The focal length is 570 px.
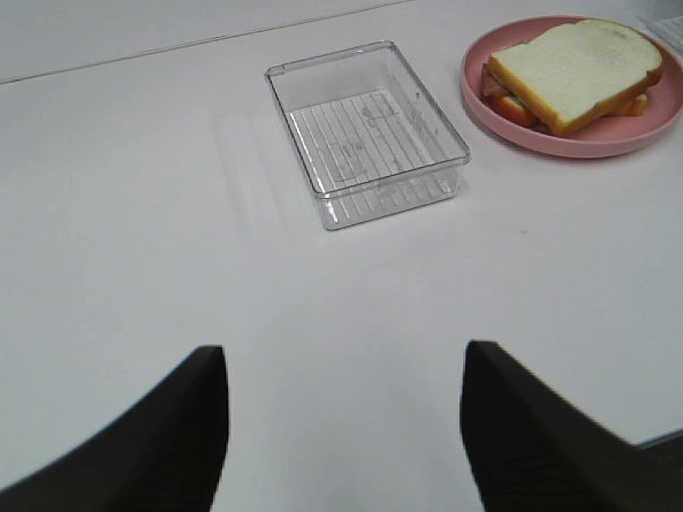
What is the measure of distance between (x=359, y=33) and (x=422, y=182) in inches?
11.53

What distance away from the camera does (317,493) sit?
34.4 cm

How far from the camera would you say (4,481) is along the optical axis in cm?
36.0

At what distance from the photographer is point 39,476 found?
0.240 ft

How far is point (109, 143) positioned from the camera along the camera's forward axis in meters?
0.56

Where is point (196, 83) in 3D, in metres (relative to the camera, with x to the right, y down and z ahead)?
(-0.160, -0.191, 0.623)

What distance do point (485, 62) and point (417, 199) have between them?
213mm

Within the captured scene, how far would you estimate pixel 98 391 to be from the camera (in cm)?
39.5

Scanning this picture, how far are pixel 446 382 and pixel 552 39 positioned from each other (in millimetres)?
369

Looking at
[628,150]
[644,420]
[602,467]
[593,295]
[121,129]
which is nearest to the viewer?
[602,467]

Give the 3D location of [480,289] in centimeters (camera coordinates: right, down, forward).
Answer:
(10.5, 2.5, 43.1)

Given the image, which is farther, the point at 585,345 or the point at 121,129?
the point at 121,129

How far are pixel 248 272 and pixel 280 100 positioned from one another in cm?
17.3

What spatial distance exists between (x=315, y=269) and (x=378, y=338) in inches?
3.17

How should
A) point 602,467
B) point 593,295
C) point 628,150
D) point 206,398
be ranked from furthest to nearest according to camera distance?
point 628,150 > point 593,295 > point 206,398 > point 602,467

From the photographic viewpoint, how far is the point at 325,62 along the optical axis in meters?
0.56

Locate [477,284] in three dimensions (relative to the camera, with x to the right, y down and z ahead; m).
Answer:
(0.103, 0.022, 0.433)

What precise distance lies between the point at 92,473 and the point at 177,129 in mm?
540

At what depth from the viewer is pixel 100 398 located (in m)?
0.39

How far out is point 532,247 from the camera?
0.45 metres

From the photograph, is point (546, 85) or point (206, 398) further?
point (546, 85)

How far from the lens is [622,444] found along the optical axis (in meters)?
0.08

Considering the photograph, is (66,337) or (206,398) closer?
(206,398)
